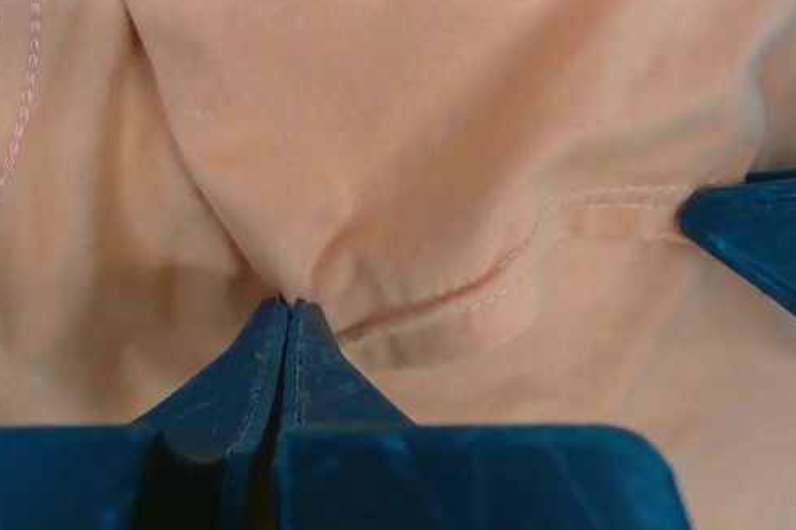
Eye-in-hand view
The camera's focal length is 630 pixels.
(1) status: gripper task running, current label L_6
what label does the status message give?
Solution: it's L_6
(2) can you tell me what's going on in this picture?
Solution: dark blue gripper fingers are closed together at a fold in some peach-orange stitched fabric, with another dark blue piece poking in from the right.
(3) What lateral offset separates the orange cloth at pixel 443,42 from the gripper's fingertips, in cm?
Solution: right: 3 centimetres
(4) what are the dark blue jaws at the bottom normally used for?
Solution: they're normally used for gripping and picking things up.
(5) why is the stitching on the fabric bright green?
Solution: the stitching isn't green, it's a pale pinkish colour.
